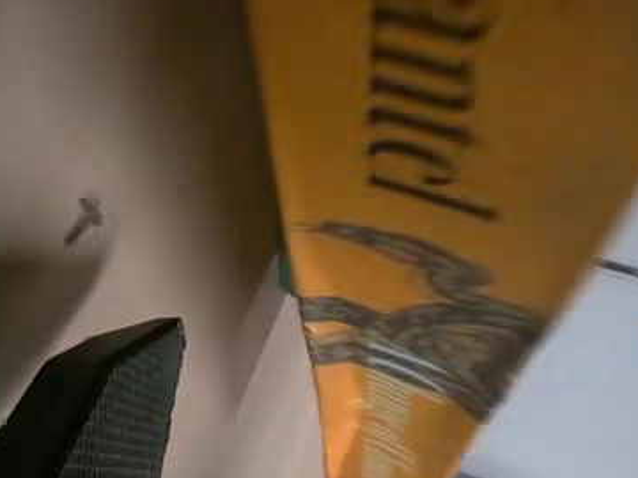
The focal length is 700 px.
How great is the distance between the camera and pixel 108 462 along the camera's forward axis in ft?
0.243

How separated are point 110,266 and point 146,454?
0.039 m

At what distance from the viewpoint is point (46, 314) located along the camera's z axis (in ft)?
0.341

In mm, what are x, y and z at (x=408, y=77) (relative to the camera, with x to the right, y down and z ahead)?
(9, -17, 74)

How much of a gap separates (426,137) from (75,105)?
0.159ft

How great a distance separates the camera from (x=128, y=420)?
0.265ft

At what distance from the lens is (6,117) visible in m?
0.085

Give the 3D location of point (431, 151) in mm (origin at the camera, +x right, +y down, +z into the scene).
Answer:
(13, -10, 81)

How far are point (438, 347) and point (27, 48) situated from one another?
0.272 ft

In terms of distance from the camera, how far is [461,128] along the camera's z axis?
7.6 centimetres

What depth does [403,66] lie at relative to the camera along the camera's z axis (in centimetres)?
7.4

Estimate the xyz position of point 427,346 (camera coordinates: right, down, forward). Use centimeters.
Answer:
(2.0, 2.0, 12.9)

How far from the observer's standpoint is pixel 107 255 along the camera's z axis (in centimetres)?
11.5

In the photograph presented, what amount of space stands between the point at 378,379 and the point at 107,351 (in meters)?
0.083

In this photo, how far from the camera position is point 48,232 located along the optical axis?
0.325 feet

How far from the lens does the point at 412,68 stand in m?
0.074
